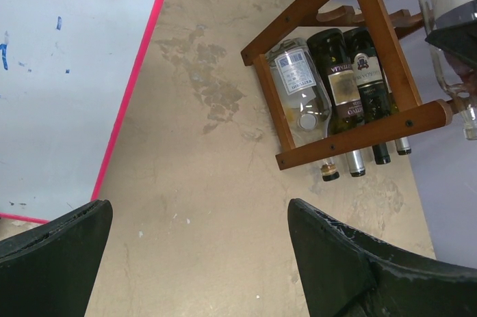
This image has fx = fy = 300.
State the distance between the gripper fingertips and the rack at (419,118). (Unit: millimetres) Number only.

306

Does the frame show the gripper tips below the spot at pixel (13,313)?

no

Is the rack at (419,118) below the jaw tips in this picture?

no

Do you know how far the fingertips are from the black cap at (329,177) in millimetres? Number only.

425

